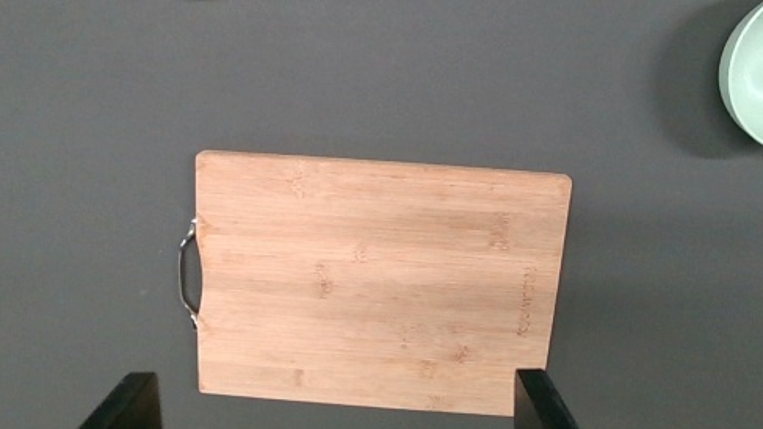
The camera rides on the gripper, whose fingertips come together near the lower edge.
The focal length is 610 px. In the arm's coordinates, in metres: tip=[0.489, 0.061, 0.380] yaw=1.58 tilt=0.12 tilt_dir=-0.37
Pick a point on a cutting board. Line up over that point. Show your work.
Cutting board: pixel (367, 282)
Going straight down, the gripper lands at: (385, 164)
Offset right in the picture ~ -0.018 m
Offset up in the picture ~ -0.111 m
Picture right, in the arm's axes = (cos(yaw), sin(yaw)) = (cos(1.58), sin(1.58)) = (-0.009, 1.000)
Picture up, in the arm's axes = (-sin(yaw), cos(yaw)) = (-1.000, -0.009)
Move = offset right * picture right + offset up * picture up = -0.018 * (-0.009, 1.000) + (-0.111) * (-1.000, -0.009) = (0.111, -0.017) m
Target = tip + move = (0.489, 0.061) + (0.111, -0.017) = (0.600, 0.044) m
Distance to move = sqrt(0.111**2 + (-0.017)**2) = 0.112 m
Lined up to begin with (within 0.02 m)? 0.112 >= 0.02, so no
